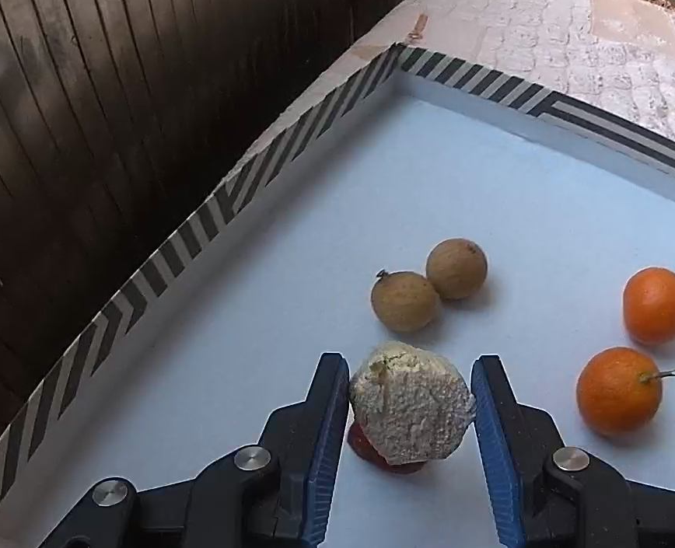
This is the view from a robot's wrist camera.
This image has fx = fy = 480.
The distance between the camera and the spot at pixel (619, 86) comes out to 29.1 centimetres.
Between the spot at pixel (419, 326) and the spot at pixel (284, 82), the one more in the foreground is the spot at pixel (419, 326).
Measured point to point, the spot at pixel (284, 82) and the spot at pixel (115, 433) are 41.8 centimetres apart.
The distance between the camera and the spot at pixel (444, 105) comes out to 26.6 centimetres.
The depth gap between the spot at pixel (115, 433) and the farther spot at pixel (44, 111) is 6.9 centimetres.
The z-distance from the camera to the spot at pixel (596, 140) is 22.4 centimetres.
